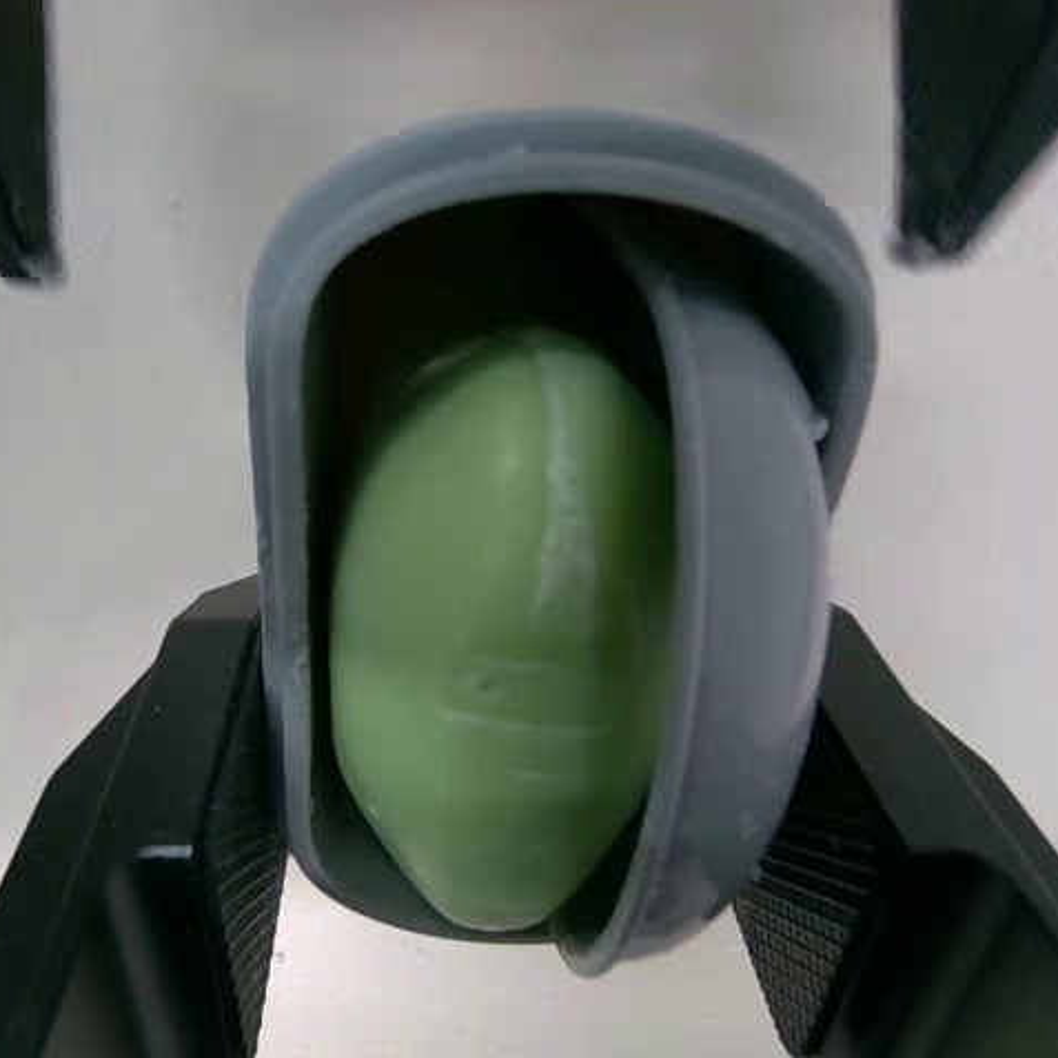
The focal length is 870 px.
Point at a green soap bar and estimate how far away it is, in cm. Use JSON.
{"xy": [502, 613], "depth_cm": 5.4}
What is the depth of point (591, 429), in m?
0.054
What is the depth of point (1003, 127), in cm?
6.6
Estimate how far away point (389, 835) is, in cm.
6.5
